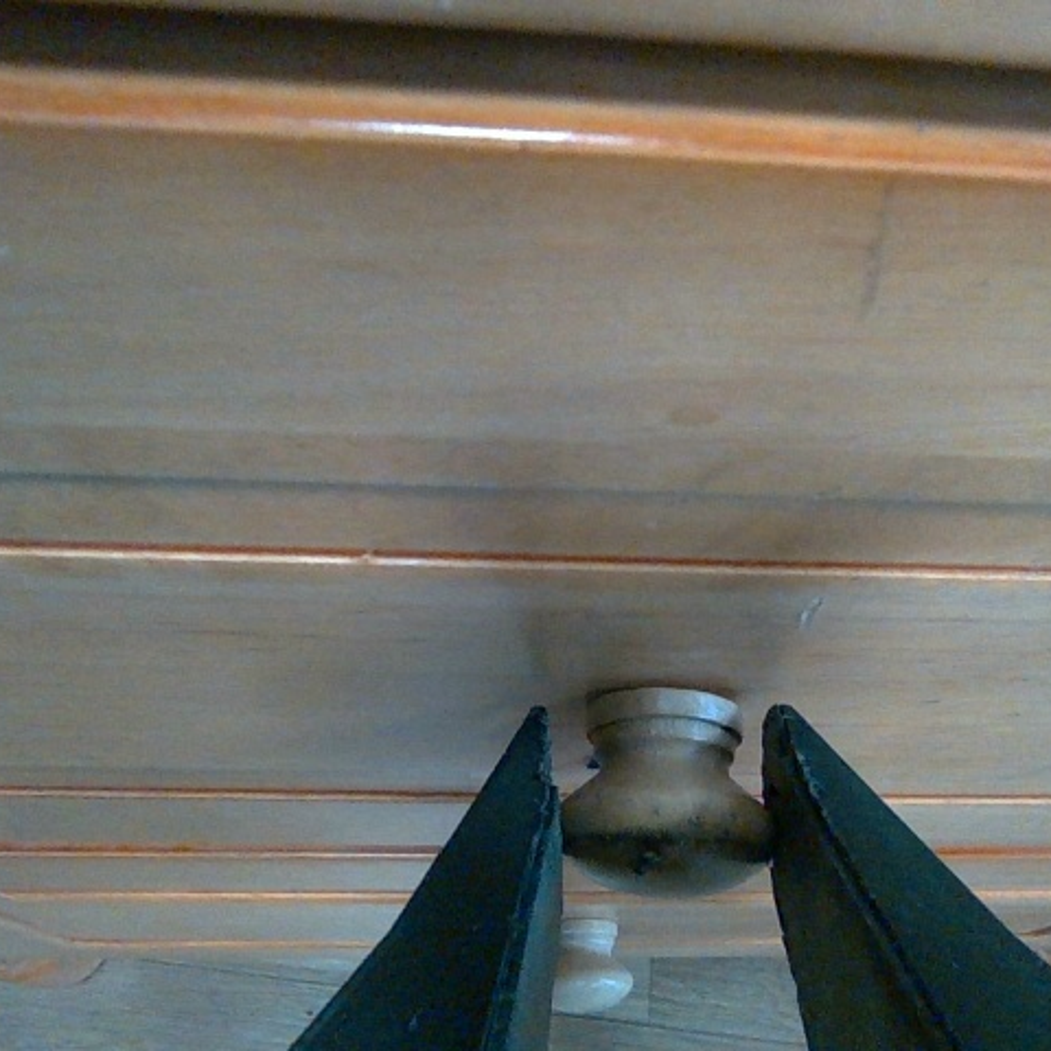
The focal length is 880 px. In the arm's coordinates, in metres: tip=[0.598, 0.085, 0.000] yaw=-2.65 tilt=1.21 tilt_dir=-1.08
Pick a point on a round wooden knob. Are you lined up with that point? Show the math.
Round wooden knob: at (666, 809)
Where the gripper would land if lowered vertically: (637, 732)
Gap right in the image ≈ 0.002 m
Gap up in the image ≈ -0.013 m
Image right, in the arm's axes = (cos(yaw), sin(yaw)) = (cos(-2.65), sin(-2.65)) = (-0.882, -0.472)
Image up, in the arm's axes = (-sin(yaw), cos(yaw)) = (0.472, -0.882)
Move = gap right × image right + gap up × image up = 0.002 × (-0.882, -0.472) + (-0.013) × (0.472, -0.882) = (-0.008, 0.011) m
Goal = tip + move = (0.598, 0.085) + (-0.008, 0.011) = (0.590, 0.096) m
Distance to move = √((-0.008)² + 0.011²) = 0.014 m
Lined up (within 0.02 m)? 0.014 < 0.02, so yes
